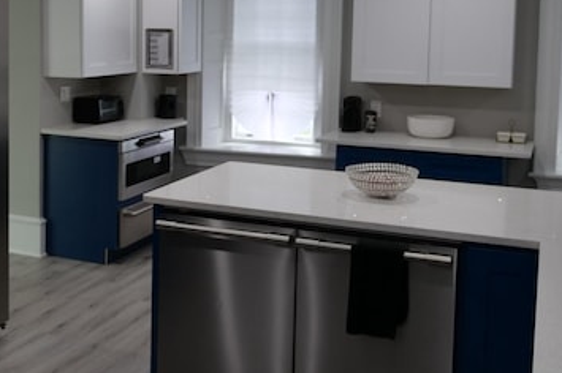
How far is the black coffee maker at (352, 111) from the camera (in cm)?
535.2
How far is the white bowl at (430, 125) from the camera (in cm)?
510.2
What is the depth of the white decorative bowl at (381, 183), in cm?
302.7
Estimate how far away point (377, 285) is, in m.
2.71
